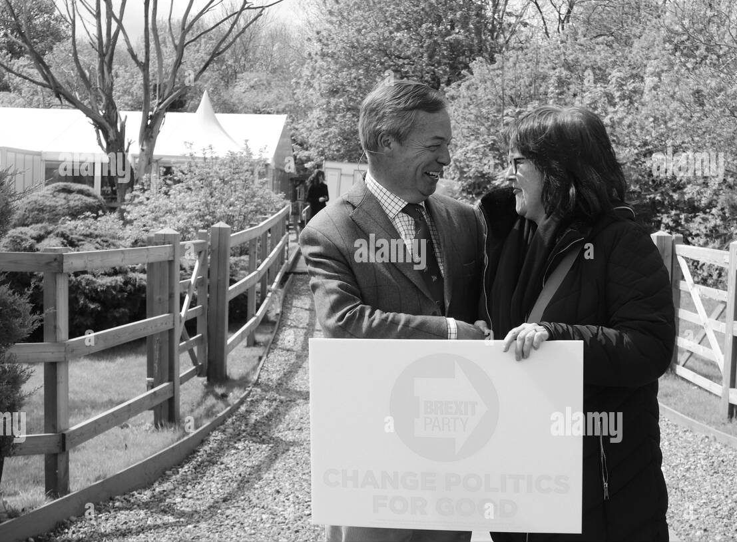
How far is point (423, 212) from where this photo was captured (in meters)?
3.00

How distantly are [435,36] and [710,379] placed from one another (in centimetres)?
2270

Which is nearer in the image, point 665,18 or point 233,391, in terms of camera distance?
point 233,391

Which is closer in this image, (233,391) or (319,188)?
(233,391)

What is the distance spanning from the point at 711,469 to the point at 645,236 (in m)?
4.32

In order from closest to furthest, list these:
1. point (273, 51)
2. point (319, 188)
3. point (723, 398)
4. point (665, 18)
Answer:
point (723, 398)
point (665, 18)
point (319, 188)
point (273, 51)

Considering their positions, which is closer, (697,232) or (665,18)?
(697,232)

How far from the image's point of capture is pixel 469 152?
1466 cm

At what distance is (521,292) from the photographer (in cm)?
262

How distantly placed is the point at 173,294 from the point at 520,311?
15.6ft

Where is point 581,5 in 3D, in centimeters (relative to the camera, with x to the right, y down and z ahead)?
(780, -971, 3153)

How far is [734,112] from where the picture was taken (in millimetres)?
13628

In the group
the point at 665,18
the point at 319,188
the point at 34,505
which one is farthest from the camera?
the point at 319,188

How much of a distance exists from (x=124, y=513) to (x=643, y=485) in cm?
350

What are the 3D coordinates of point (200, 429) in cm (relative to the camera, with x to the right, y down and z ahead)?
(-130, 123, 669)

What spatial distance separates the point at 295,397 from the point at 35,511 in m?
3.95

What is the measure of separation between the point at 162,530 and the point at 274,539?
0.64 meters

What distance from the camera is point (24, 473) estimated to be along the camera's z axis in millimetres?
5657

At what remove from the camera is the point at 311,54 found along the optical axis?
3287cm

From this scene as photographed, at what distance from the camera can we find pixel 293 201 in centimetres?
4661

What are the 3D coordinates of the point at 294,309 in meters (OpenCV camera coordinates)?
(-1.17, 0.62, 13.64)

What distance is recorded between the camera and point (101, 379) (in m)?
8.45

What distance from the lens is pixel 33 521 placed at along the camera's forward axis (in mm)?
4532
